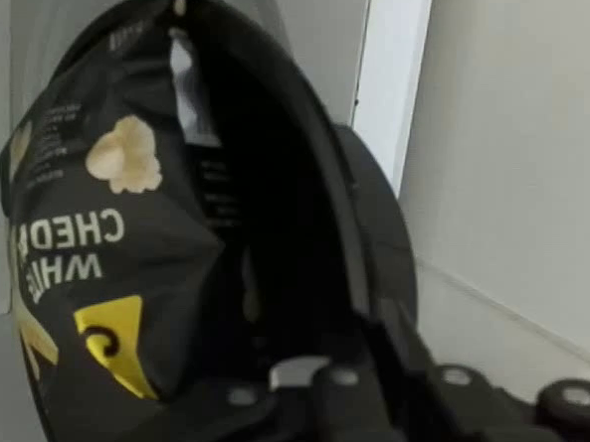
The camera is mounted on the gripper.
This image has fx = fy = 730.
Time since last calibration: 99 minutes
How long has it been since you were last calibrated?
99 minutes
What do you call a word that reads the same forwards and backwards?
A word that reads the same in both directions is called a palindrome.
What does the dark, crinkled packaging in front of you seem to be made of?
It seems to be made of thin, flexible plastic film.
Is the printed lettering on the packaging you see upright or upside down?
upside down
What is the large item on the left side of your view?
a black snack bag
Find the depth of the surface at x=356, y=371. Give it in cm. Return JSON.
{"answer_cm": 12.9}
